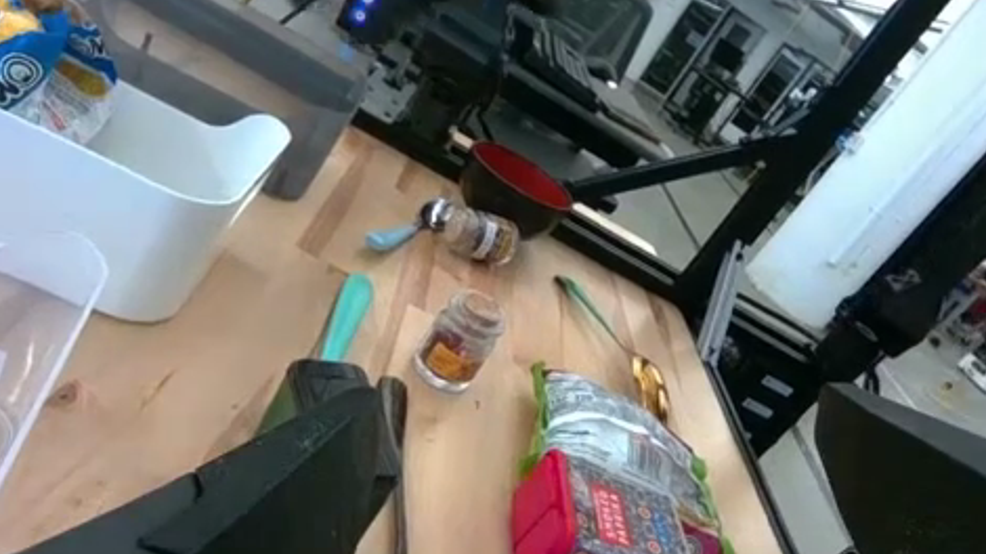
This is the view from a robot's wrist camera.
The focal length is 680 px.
Input: Would a rule saying the gripper must be to the right of the jar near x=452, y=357, in the camera's view, be satisfied?
Output: yes
Input: Printing this photo line by line beginning at the top, would the jar start printing later than the ramen packet near x=22, y=55?
Output: yes
Input: To move the view from the jar over to the ramen packet near x=22, y=55, should the frame pan right or left?
Output: left
Input: With view-space z negative in front of the camera, would the ramen packet near x=22, y=55 or the jar have a z of smaller magnitude? Answer the jar or the ramen packet near x=22, y=55.
Output: the ramen packet
Input: Suppose the ramen packet near x=22, y=55 and the jar were shifted, keeping their distances from the camera, so it looked straight through both. Which would be at the back, the jar or the ramen packet near x=22, y=55?
Output: the jar
